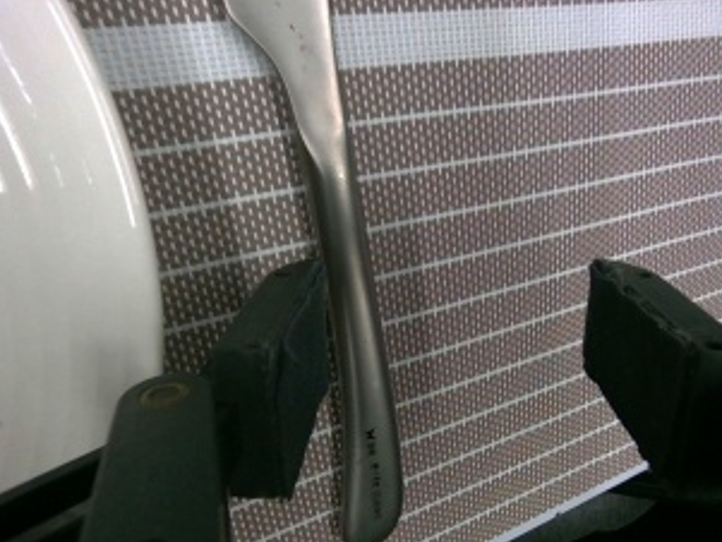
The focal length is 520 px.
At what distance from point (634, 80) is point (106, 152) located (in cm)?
13.9

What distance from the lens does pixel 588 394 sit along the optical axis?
0.170 metres

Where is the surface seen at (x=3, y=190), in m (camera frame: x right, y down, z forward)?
(-0.047, -0.011, 0.074)

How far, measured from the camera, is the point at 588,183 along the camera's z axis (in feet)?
0.481

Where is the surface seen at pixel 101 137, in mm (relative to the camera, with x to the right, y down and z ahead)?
(-35, -18, 74)

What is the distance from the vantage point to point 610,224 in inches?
6.04

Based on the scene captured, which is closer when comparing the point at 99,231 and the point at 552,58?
the point at 99,231

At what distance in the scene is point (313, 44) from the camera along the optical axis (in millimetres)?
108

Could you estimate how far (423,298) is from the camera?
0.452ft

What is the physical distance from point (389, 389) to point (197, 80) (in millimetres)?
85

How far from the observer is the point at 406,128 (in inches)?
4.88

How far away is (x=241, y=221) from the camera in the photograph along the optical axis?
0.117m

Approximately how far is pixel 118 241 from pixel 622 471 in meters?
0.191

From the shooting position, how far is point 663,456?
0.071 metres

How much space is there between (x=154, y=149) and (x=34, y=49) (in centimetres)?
3.9

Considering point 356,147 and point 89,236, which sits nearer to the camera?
point 89,236

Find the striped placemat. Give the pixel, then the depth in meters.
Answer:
(531, 159), 0.138 meters

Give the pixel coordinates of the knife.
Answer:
[351,339]
